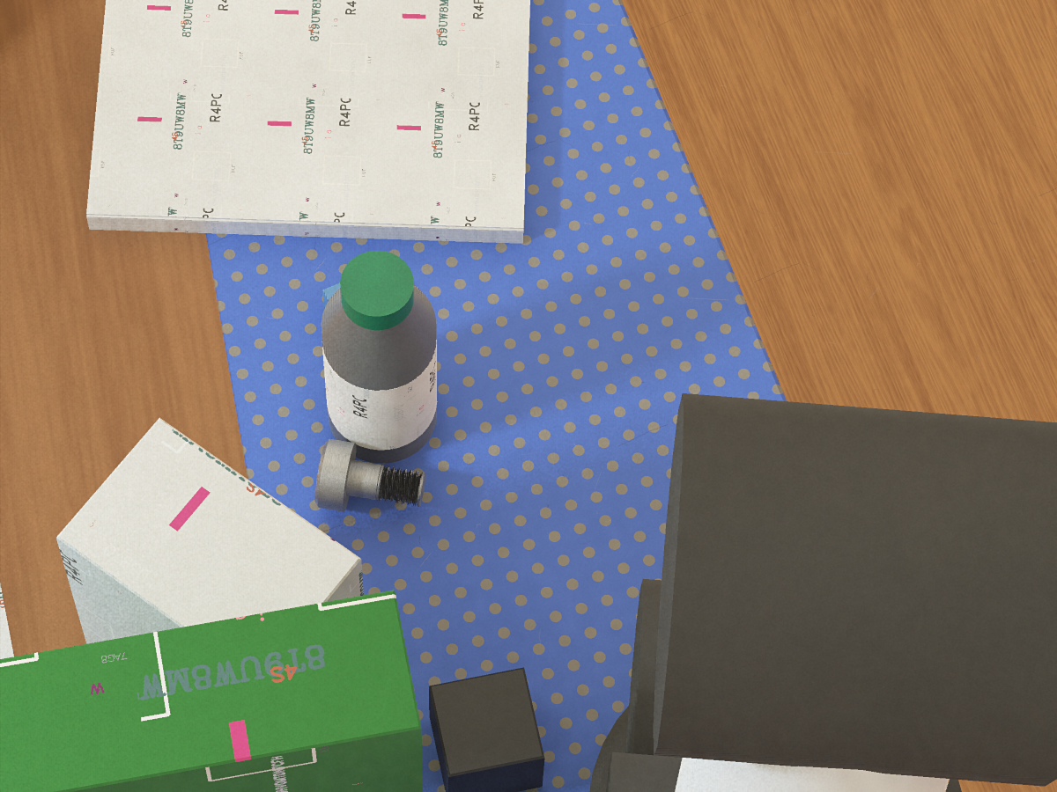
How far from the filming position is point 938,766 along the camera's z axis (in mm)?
968

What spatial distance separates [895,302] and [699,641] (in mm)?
1240

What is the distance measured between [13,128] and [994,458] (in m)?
0.682

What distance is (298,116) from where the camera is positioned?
150.5 cm

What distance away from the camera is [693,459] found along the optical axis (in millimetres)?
953

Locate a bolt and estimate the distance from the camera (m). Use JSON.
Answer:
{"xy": [361, 479], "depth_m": 1.421}

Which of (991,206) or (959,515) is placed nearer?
(959,515)

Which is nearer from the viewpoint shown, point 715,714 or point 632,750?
point 715,714

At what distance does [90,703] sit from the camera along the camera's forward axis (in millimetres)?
1089

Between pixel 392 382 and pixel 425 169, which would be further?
pixel 425 169

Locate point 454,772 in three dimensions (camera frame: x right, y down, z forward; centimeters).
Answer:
(-3.0, 15.4, 134.9)

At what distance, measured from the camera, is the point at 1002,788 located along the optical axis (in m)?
2.023

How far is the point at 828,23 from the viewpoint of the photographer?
224.7 cm

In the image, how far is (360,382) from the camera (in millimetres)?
1374

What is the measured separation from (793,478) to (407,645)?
48.9 cm

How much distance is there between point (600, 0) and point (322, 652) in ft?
1.761

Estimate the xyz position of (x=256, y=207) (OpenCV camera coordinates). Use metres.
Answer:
(-0.122, -0.085, 1.485)

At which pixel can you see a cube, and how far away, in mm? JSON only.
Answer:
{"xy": [486, 733], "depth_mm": 1356}

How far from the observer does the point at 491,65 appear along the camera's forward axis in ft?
4.980
